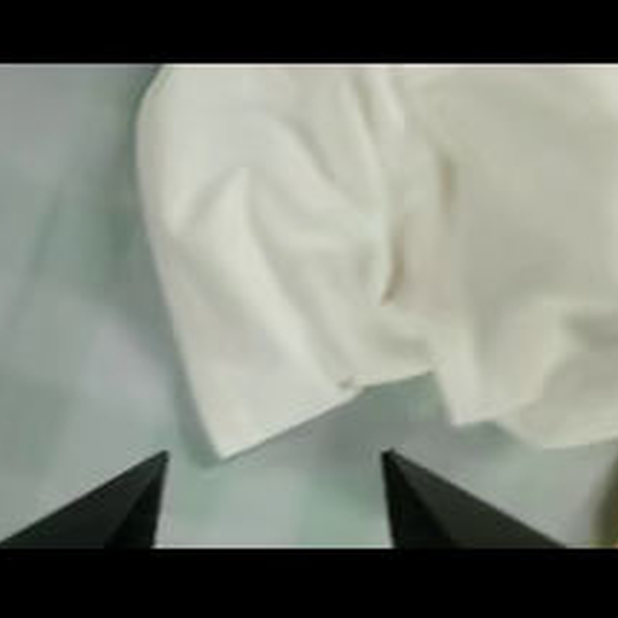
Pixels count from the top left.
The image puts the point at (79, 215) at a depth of 30.2 centimeters.
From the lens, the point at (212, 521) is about 31.3 centimeters away.
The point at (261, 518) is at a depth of 32.0 centimeters.
